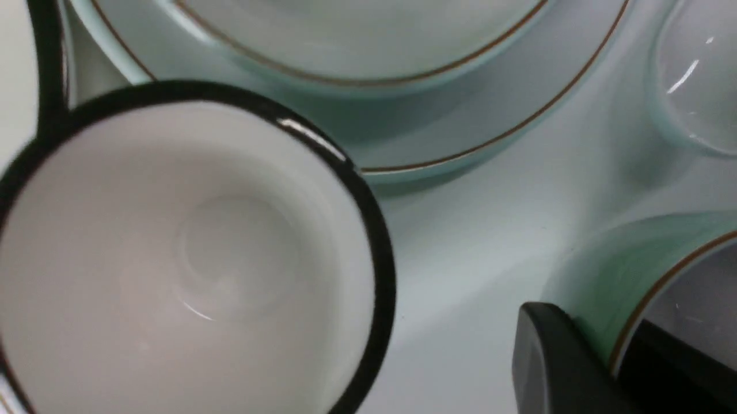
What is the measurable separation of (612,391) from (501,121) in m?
0.100

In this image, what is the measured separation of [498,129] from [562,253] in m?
0.053

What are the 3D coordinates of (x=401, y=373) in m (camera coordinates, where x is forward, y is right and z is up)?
(0.179, 0.010, -0.055)

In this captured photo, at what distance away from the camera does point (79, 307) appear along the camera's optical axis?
0.106 m

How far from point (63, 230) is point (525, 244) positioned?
0.142 m

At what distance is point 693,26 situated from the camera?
192 mm

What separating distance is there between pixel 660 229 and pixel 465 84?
0.084m

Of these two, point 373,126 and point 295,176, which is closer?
point 295,176

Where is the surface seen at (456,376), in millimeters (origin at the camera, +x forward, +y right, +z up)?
(182, 30, -57)

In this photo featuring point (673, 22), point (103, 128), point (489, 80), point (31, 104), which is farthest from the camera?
point (673, 22)

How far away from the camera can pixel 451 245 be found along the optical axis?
0.180 meters

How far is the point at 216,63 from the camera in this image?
152mm

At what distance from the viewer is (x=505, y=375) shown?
185 mm

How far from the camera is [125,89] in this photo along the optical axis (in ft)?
0.305

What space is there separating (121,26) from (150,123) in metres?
0.069

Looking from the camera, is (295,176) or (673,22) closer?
(295,176)

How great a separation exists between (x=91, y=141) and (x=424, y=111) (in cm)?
9.9

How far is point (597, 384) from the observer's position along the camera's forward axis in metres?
0.087

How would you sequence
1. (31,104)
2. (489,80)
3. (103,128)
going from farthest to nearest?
(489,80) → (31,104) → (103,128)

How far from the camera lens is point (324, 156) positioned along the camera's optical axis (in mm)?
98

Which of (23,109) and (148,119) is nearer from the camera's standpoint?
(148,119)

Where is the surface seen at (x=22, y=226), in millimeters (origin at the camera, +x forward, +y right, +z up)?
(93, -62, -2)

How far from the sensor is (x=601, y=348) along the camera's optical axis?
0.327 feet
